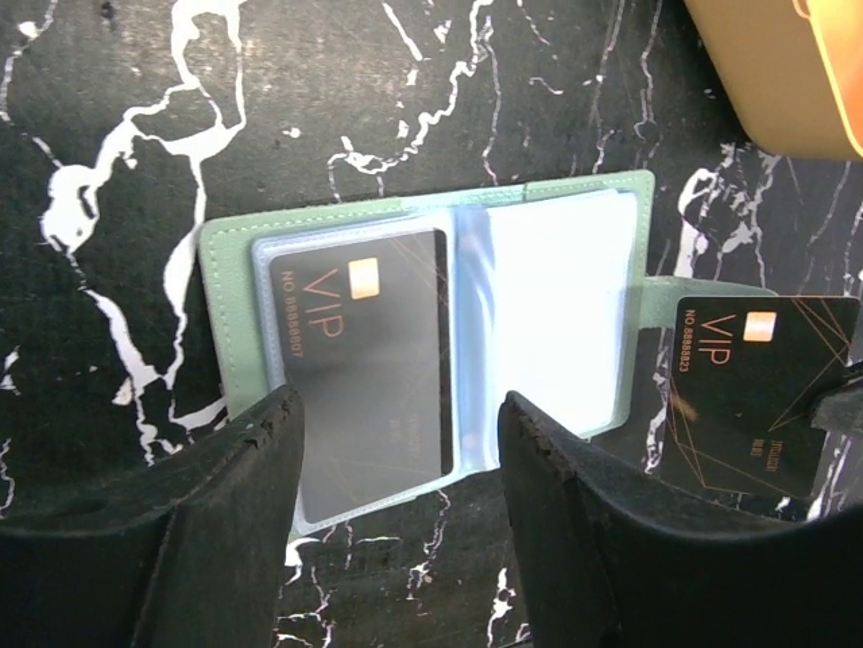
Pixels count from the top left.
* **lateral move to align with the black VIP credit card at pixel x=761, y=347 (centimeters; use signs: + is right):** 12.3
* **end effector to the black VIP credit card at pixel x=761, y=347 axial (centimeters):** 4.0
